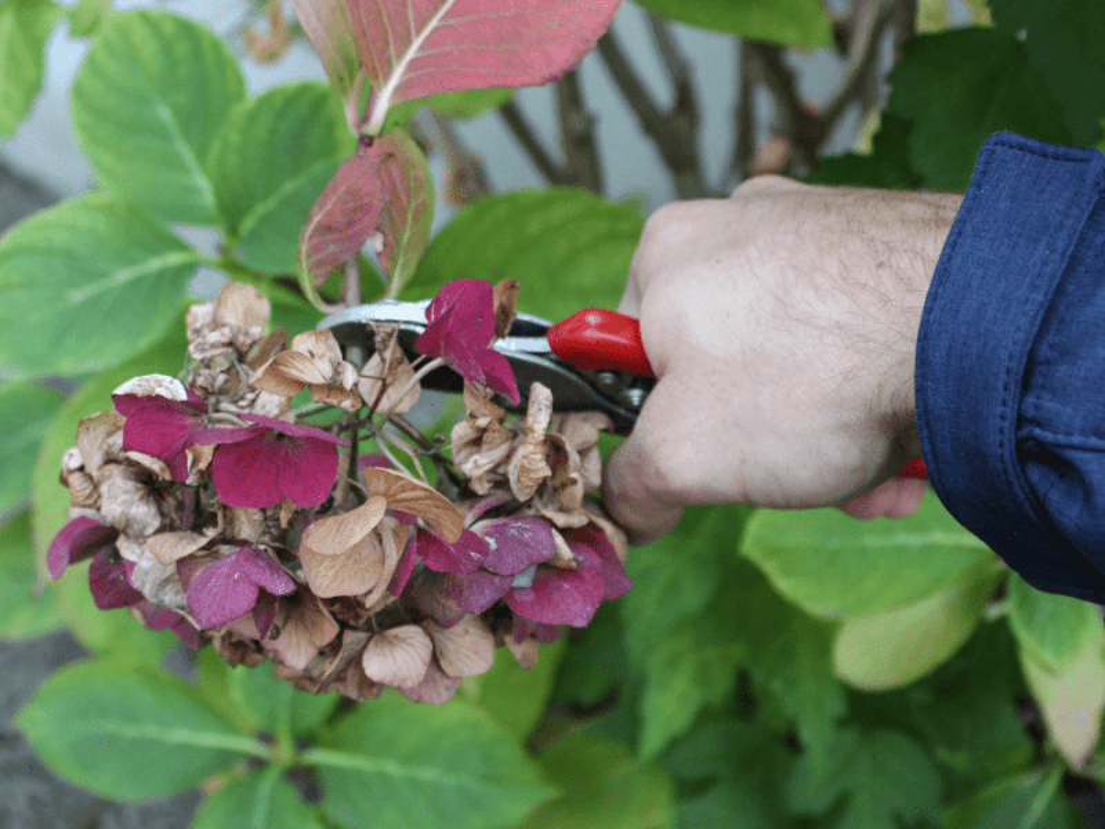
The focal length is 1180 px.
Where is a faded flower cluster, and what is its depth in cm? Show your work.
Position in the image: (341, 511)
Opposite edges: (64, 478), (623, 536)
Apparent size = √((623 - 64)² + (536 - 478)²) = 562 px
Actual size ≈ 15.2 cm
Distance = focal length · actual size / apparent size = 1180 · 15.2 / 562 = 31.9 cm
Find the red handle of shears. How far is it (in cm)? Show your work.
Position in the image: (629, 353)
Opposite edges: (554, 325), (927, 471)
Apparent size = √((927 - 554)² + (471 - 325)²) = 401 px
Actual size ≈ 12.5 cm
Distance = focal length · actual size / apparent size = 1180 · 12.5 / 401 = 36.8 cm
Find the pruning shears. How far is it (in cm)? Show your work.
Position in the image: (542, 354)
Opposite edges: (322, 321), (923, 462)
Apparent size = √((923 - 322)² + (462 - 321)²) = 617 px
Actual size ≈ 19.7 cm
Distance = focal length · actual size / apparent size = 1180 · 19.7 / 617 = 37.7 cm
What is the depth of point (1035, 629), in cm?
52.1
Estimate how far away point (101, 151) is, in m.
0.483
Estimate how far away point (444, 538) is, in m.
0.303
